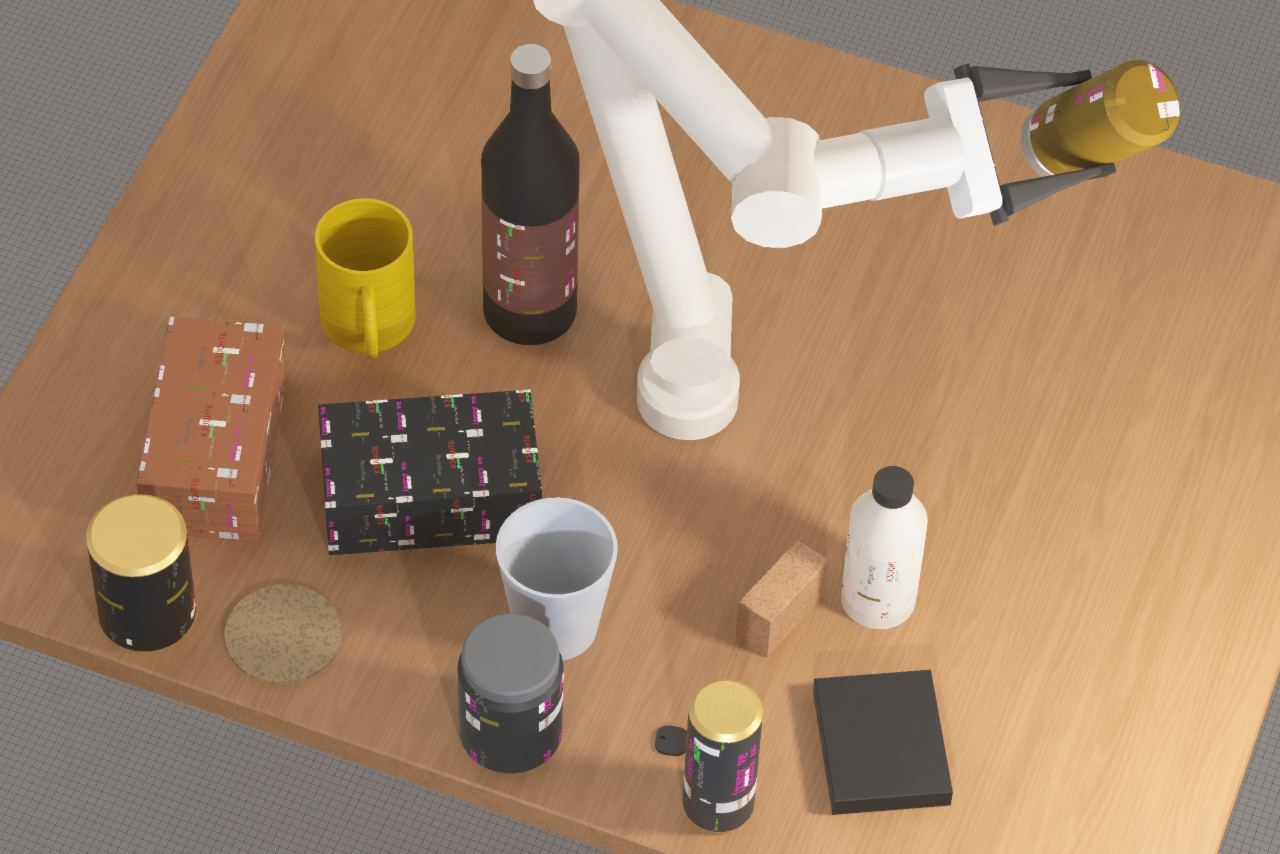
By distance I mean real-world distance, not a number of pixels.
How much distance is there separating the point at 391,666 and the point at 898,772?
392mm

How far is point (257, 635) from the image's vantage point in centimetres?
293.1

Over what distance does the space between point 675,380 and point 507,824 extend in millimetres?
834

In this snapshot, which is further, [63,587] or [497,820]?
[497,820]

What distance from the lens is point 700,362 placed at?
9.778ft

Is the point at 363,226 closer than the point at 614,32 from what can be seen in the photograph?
No

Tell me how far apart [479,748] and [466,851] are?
858mm

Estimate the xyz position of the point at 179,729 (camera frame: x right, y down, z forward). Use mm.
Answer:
(-448, 294, 3760)

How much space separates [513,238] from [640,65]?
1.217 ft

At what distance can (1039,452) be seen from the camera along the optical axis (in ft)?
10.03

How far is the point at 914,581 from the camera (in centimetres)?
292.2

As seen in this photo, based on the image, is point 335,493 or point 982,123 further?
point 335,493

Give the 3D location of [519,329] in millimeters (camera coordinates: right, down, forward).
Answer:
(-96, -78, 3092)

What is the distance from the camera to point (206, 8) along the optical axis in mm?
4321

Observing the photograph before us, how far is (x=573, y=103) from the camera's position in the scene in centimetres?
326.1

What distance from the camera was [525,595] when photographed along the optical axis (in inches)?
112.05

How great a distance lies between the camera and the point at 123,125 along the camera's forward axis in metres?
4.22
